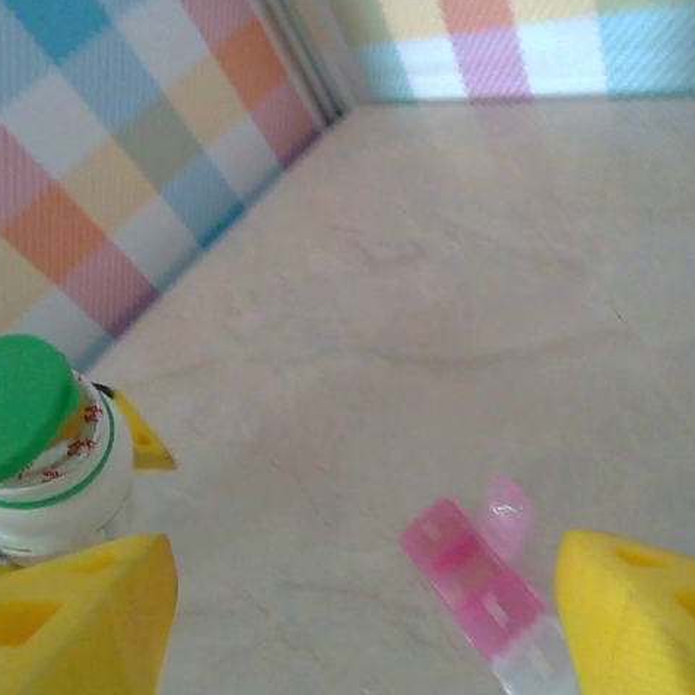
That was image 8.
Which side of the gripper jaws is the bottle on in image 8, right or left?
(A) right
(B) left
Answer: (B) left
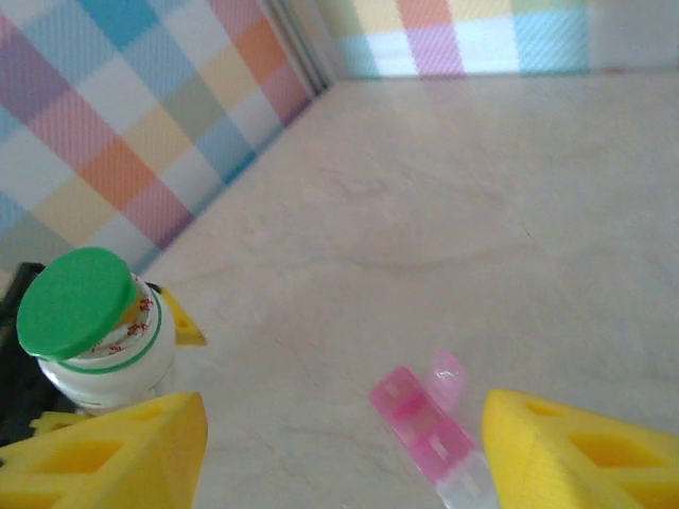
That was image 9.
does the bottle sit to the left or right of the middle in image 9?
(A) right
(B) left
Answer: (B) left
